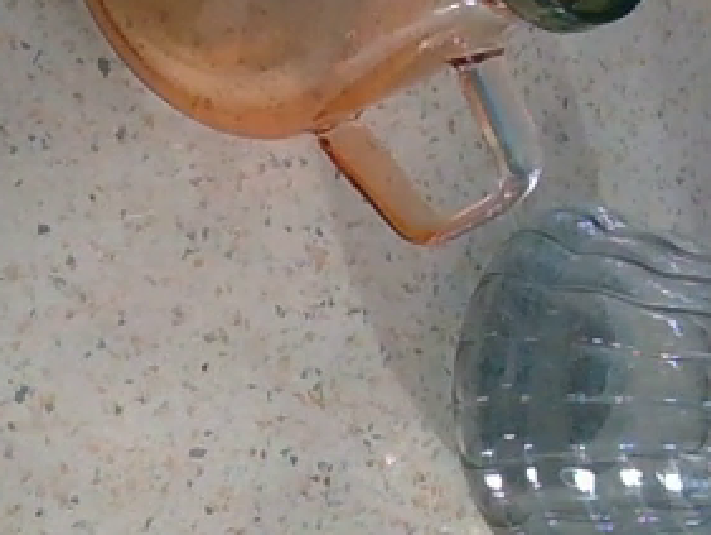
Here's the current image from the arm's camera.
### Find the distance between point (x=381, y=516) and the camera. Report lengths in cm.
27.3

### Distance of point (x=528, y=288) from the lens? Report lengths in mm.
275

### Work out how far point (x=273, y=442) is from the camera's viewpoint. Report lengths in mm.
248

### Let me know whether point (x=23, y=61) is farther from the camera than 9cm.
yep

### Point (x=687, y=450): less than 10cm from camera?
nope

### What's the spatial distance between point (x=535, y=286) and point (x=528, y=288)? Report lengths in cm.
0.2

